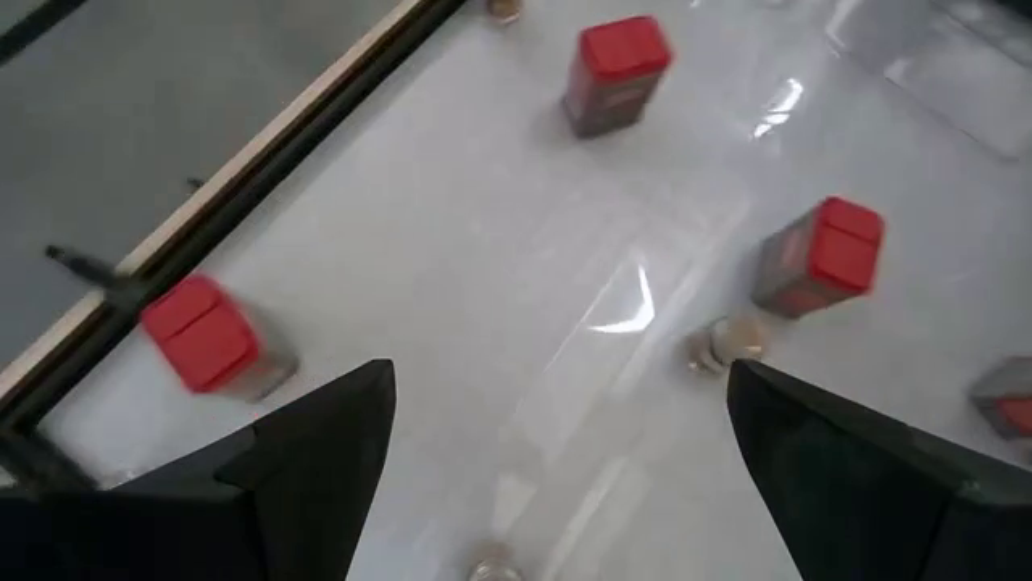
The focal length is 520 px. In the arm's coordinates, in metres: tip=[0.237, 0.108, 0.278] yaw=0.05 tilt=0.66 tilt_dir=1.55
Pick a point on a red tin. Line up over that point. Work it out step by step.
Red tin: at (200, 333)
Going straight down, the gripper lands at: (511, 439)
Error right in the image: about -0.188 m
Error up in the image: about 0.055 m
Image right, in the arm's axes = (cos(yaw), sin(yaw)) = (cos(0.05), sin(0.05)) = (0.999, 0.050)
Image up, in the arm's axes = (-sin(yaw), cos(yaw)) = (-0.050, 0.999)
Move = error right * image right + error up * image up = -0.188 * (0.999, 0.050) + 0.055 * (-0.050, 0.999) = (-0.191, 0.046) m
Target = tip + move = (0.237, 0.108) + (-0.191, 0.046) = (0.046, 0.154) m
Distance to move = sqrt((-0.191)^2 + 0.046^2) = 0.196 m
Already lined up (within 0.02 m)? 0.196 >= 0.02, so no
